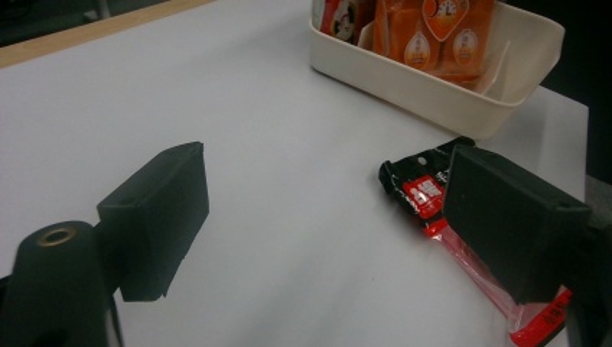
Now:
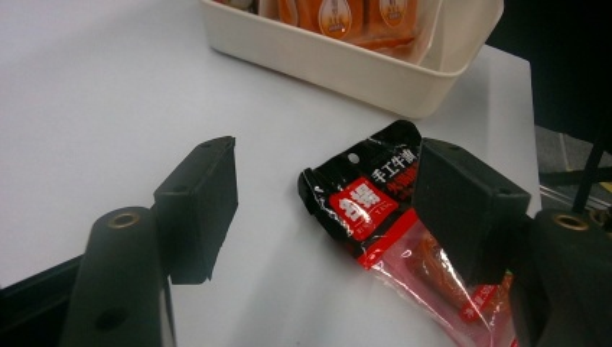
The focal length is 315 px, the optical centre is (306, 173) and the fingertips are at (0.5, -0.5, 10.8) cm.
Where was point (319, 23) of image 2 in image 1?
[404, 57]
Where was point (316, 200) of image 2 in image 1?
[393, 184]
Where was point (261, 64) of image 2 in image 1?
[352, 84]
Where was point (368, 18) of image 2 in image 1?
[443, 56]
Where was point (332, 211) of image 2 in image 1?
[405, 194]
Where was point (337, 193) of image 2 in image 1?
[408, 183]
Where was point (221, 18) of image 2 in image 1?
[325, 45]
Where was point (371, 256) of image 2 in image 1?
[432, 230]
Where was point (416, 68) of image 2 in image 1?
[479, 97]
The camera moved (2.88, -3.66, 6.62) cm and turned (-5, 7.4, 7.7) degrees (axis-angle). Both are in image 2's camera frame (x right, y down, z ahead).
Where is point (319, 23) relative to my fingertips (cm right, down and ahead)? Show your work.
In image 1: (404, 57)
Lens distortion: small
Corrected for the turn = (404, 57) rotated by (5, -7.4, -7.7) degrees = (346, 19)
Shift in x = 346 - 319 = 27 px
Pixels from centre = 346 - 306 = 40 px
Depth = (focal length × move right - pixels from centre × move ahead) / shift = (315 × 2.88 - 40 × 6.62) / 27 = (907.2 - 264.8) / 27 = 642.4 / 27 = 23.8 cm
Right of the camera = (x - centre x) × depth / focal length = (319 - 306) × 23.8 / 315 = 1.0 cm
Down from the camera = (y - centre y) × depth / focal length = (23 - 173) × 23.8 / 315 = -11.3 cm
From the fingertips = (right, down, depth) - fingertips = (1.0, -11.3, 23.8) - (0.5, -0.5, 10.8) = (0.5, -10.8, 13.0) cm
Between the fingers? no
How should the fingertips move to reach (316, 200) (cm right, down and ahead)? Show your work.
In image 1: (393, 184)
Lens distortion: small
Corrected for the turn = (393, 184) rotated by (5, -7.4, -7.7) degrees = (350, 148)
Shift in y = 148 - 200 = -52 px
Pixels from centre = 148 - 173 = -25 px
Depth = (focal length × move down - pixels from centre × move ahead) / shift = (315 × (-3.66) - (-25) × 6.62) / (-52) = (-1152.9 - (-165.5)) / (-52) = -987.4 / (-52) = 19.0 cm
Right of the camera = (x - centre x) × depth / focal length = (316 - 306) × 19.0 / 315 = 0.6 cm
Down from the camera = (y - centre y) × depth / focal length = (200 - 173) × 19.0 / 315 = 1.6 cm
From the fingertips = (right, down, depth) - fingertips = (0.6, 1.6, 19.0) - (0.5, -0.5, 10.8) = (0.1, 2.1, 8.2) cm
Between the fingers? no
